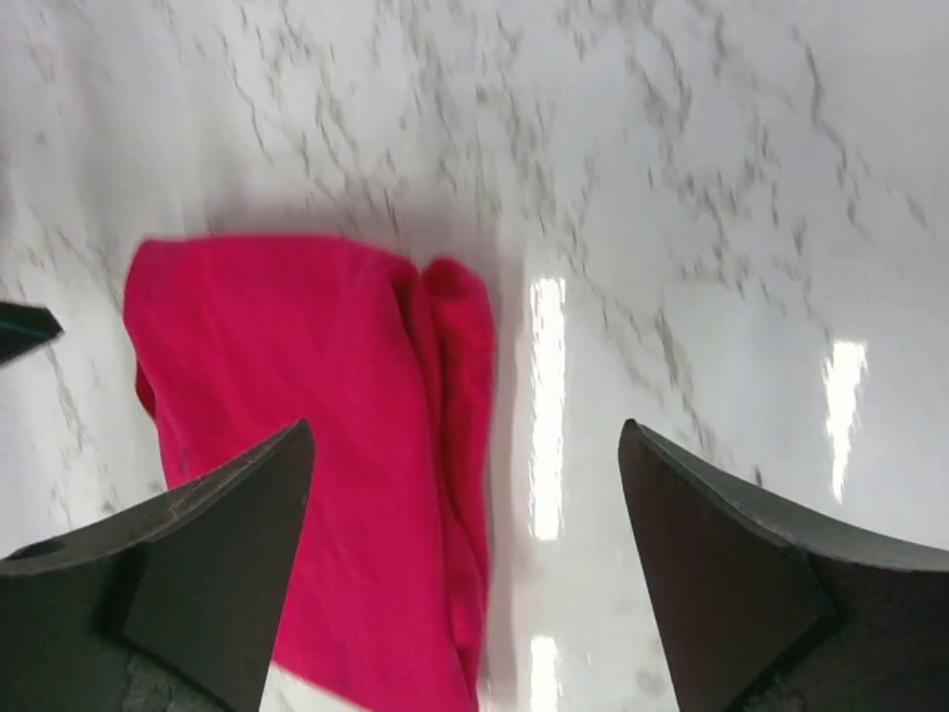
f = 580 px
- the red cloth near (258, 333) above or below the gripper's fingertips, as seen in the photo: above
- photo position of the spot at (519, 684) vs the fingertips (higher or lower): lower
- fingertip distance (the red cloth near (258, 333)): 14 cm
